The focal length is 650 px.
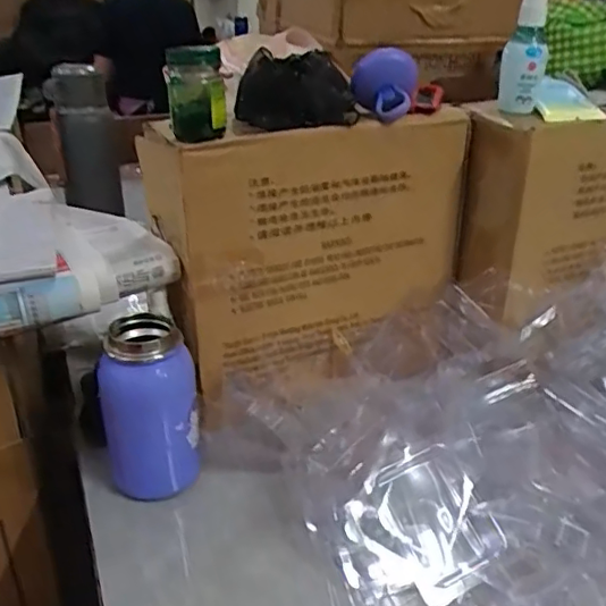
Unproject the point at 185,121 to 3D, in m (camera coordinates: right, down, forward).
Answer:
(-0.093, -0.144, 0.516)

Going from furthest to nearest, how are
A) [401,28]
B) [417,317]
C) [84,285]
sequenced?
1. [401,28]
2. [417,317]
3. [84,285]

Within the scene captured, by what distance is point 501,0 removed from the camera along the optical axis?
79.5 cm

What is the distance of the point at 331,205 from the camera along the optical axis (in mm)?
580

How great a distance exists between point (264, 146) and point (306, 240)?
10.1cm

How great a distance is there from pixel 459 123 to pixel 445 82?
0.24 metres

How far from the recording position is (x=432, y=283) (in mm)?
660

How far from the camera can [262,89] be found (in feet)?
1.81

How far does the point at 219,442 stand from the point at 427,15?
0.55 m

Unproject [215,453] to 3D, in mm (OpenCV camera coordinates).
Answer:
(-78, 133, 574)

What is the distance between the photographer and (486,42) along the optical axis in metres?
0.81

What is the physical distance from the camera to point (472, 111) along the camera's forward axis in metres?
0.61

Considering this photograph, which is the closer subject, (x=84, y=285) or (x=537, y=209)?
(x=84, y=285)

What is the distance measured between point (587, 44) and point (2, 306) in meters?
0.61

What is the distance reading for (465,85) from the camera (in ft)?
2.72

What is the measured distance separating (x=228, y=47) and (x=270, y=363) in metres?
0.36

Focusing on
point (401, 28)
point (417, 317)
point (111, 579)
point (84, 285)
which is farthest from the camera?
point (401, 28)

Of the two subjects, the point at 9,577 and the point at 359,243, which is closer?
the point at 359,243

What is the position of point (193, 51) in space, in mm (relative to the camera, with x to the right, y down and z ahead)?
(-82, -188, 486)

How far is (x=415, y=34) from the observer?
31.00 inches

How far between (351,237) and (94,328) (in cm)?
32.1

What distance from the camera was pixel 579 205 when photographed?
0.62m

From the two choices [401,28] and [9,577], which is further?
[401,28]
